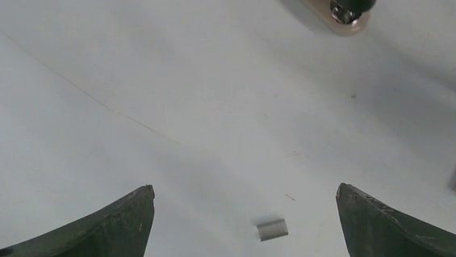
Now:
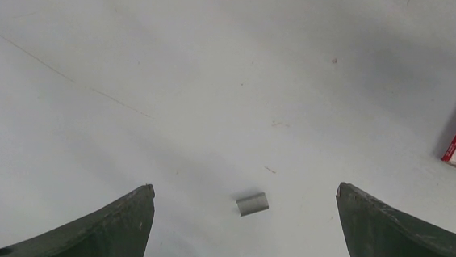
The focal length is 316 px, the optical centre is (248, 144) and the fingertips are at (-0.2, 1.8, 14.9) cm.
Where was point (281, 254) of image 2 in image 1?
out of view
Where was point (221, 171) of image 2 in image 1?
[243, 197]
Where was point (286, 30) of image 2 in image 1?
[307, 65]
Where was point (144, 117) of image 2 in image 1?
[171, 143]
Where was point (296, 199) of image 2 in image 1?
[314, 226]
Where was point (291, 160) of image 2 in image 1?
[310, 189]
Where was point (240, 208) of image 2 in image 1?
[261, 233]
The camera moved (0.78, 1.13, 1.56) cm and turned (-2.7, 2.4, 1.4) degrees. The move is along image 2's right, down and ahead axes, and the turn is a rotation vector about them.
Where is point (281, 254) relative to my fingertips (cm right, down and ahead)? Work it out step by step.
Same point in image 1: out of view, so can't triangulate
Estimated depth ≈ 27.4 cm
Right of the camera = (x - centre x) * depth / focal length = (281 - 248) * 27.4 / 316 = 2.9 cm
Down from the camera = (y - centre y) * depth / focal length = (254 - 144) * 27.4 / 316 = 9.5 cm
From the fingertips = (right, down, depth) - fingertips = (2.9, 9.5, 27.4) - (-0.2, 1.8, 14.9) = (3.1, 7.7, 12.5) cm
Between the fingers? no
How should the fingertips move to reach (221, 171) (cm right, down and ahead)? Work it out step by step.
Same point in image 1: (243, 197)
Lens distortion: small
Corrected for the turn = (243, 197) rotated by (2.7, -2.4, -1.4) degrees = (231, 182)
Parallax in y = 182 - 171 = 11 px
Pixels from centre = 182 - 144 = 38 px
Depth = (focal length * move down - pixels from centre * move ahead) / parallax = (316 * 1.13 - 38 * 1.56) / 11 = (357.08 - 59.28) / 11 = 297.8 / 11 = 27.1 cm
Right of the camera = (x - centre x) * depth / focal length = (221 - 248) * 27.1 / 316 = -2.3 cm
Down from the camera = (y - centre y) * depth / focal length = (171 - 144) * 27.1 / 316 = 2.3 cm
From the fingertips = (right, down, depth) - fingertips = (-2.3, 2.3, 27.1) - (-0.2, 1.8, 14.9) = (-2.1, 0.5, 12.2) cm
Between the fingers? no
